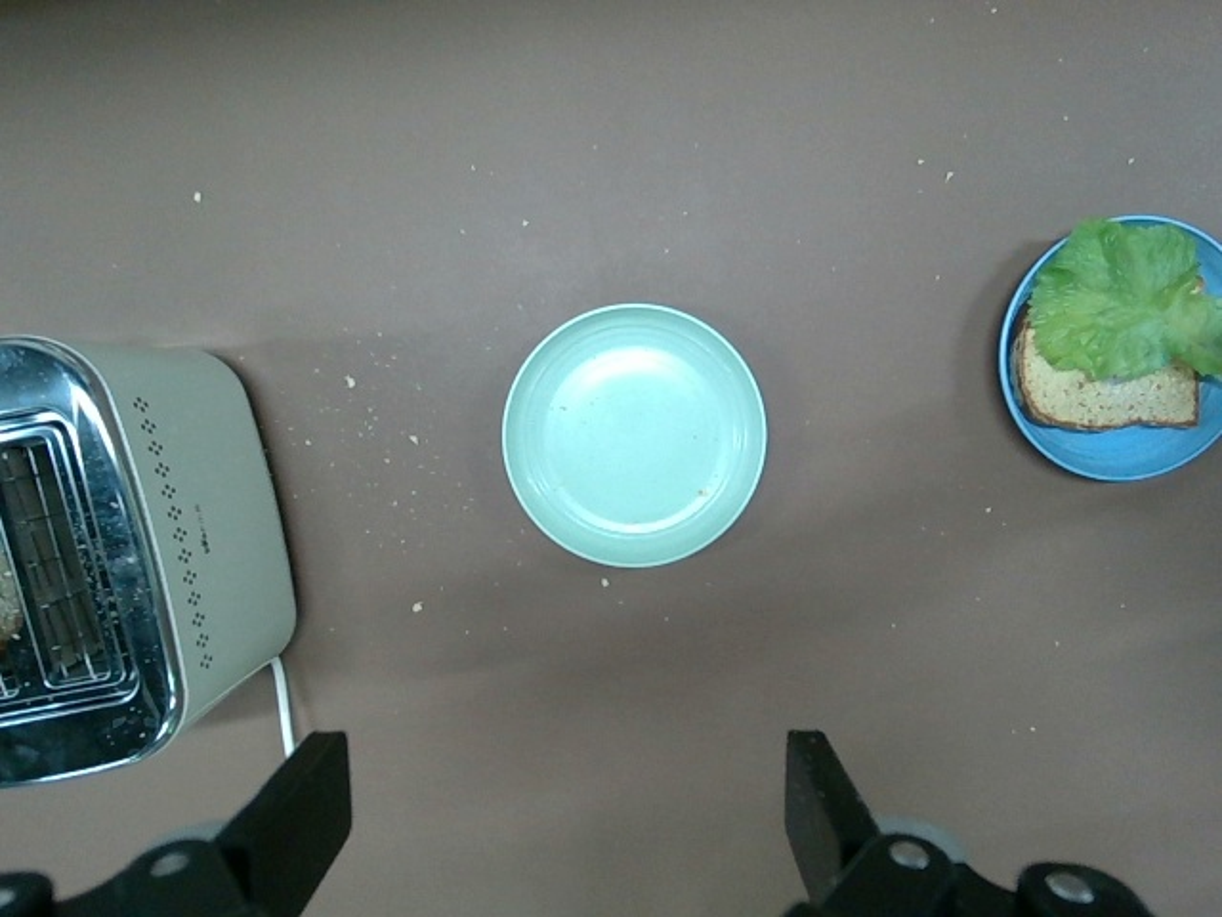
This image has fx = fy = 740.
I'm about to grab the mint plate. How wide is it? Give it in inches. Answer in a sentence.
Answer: That'd be about 7.8 inches.
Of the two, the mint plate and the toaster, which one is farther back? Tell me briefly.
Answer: Probably the mint plate.
